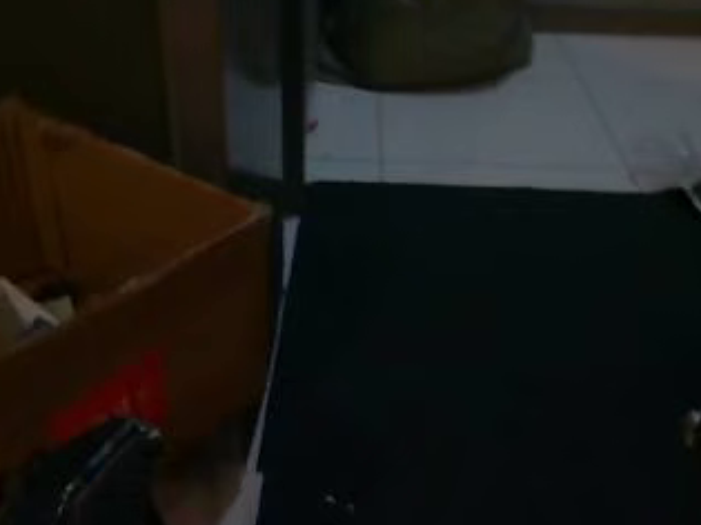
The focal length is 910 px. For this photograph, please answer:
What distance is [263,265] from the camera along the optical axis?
2.372 feet

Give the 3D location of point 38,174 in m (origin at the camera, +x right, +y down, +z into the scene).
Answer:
(-0.290, -0.081, 0.857)

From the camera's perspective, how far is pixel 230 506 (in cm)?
120.2

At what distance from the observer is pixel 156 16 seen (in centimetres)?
90.5

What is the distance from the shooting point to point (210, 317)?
0.694 m

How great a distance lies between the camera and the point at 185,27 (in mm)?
910

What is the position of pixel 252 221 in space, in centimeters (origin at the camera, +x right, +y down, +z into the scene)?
(-7.3, -3.0, 68.9)

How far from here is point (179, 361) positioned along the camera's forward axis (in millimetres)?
681

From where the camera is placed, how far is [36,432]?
23.02 inches

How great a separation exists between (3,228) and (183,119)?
0.699 feet

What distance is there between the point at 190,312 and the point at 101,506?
0.589 m

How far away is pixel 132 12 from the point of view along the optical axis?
90.4 centimetres

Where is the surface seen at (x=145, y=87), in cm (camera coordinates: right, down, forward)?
(-20.8, -17.7, 94.3)

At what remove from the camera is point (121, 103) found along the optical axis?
3.123 feet

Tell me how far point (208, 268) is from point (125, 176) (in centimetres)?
16.9
